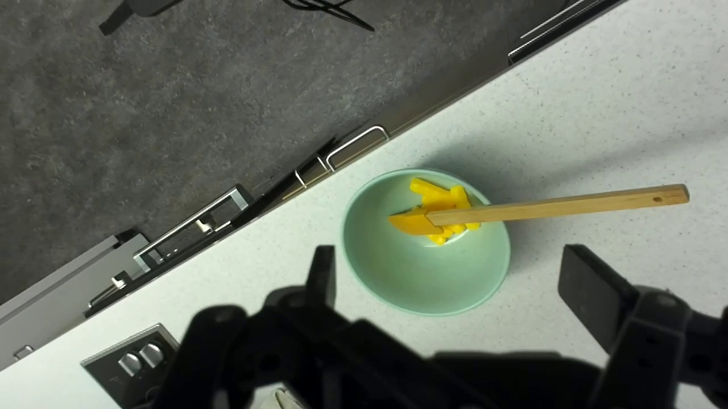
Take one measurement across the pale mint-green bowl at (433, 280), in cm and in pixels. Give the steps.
Actual size ~ 16.2 cm
Edge pixels: (343, 221), (508, 262)
Apparent size = sqrt((508 - 343)**2 + (262 - 221)**2) = 170 px
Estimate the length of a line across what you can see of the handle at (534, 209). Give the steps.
Actual size ~ 20.1 cm
Edge pixels: (431, 221), (688, 193)
Apparent size = sqrt((688 - 431)**2 + (221 - 193)**2) = 259 px
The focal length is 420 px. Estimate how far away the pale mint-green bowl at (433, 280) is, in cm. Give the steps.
Distance from the camera = focal length * actual size / apparent size = 420 * 16.2 / 170 = 40.0 cm
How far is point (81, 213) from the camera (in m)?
1.844
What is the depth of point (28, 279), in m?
2.147
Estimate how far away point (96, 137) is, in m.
1.639
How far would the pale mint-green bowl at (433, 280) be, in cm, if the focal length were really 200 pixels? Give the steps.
Distance from the camera = focal length * actual size / apparent size = 200 * 16.2 / 170 = 19.1 cm
